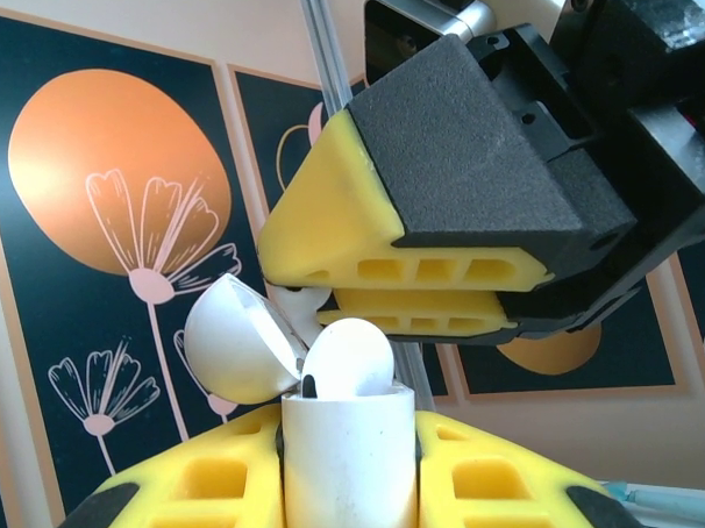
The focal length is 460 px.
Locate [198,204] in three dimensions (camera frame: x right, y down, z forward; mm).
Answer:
(-208, -81, 617)

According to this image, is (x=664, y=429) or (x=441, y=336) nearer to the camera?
(x=441, y=336)

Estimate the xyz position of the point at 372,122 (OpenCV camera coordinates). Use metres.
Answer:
(0.004, -0.030, 0.099)

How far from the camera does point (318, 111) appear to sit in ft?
2.816

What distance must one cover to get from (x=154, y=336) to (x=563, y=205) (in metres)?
0.530

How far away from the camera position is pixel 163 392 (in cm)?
52.6

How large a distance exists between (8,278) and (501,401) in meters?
0.713

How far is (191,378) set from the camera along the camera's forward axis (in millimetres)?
554

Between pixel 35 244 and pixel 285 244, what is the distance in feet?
1.535

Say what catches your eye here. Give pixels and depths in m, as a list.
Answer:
- white charging case (348, 485): 0.062 m

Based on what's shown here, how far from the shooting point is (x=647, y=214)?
9.5 cm

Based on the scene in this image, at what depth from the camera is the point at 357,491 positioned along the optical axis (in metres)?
0.061

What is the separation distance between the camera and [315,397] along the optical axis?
6.9 cm

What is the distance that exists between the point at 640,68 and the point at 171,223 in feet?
1.864

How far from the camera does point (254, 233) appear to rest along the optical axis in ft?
2.232

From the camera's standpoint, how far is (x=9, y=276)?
437mm

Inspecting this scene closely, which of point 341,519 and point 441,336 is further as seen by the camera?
point 441,336

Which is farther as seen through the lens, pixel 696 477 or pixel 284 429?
pixel 696 477
